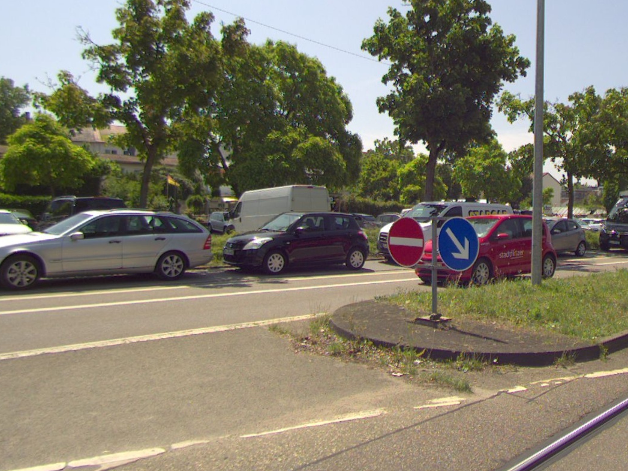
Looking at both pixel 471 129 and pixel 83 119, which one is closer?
pixel 83 119

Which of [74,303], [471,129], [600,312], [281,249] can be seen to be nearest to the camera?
[600,312]

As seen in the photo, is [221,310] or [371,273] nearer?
[221,310]

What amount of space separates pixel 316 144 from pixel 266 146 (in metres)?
3.33

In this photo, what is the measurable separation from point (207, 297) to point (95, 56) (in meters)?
8.13

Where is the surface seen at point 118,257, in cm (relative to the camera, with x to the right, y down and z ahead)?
(-380, 40, 1268)

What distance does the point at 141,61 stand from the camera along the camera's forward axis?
49.0 ft

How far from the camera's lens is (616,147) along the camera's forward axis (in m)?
31.1

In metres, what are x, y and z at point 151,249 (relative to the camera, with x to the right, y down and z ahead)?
(-3.29, 0.26, 13.07)

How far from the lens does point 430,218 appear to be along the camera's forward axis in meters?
17.3

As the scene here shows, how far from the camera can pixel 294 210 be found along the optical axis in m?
24.6

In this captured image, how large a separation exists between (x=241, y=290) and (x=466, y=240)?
585cm

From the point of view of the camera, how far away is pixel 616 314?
7.42 m

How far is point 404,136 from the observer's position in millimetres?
20659

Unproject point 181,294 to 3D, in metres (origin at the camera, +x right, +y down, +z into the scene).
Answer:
(-2.25, 0.99, 10.97)

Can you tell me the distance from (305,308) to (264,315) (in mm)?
763

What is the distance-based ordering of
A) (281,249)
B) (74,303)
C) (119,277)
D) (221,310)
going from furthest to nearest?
(281,249) > (119,277) > (74,303) > (221,310)

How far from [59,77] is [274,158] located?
23705mm

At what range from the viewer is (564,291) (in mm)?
8607

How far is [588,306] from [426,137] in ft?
44.2

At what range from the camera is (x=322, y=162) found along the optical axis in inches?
1555

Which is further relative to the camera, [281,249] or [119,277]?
[281,249]

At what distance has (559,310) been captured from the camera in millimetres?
6998
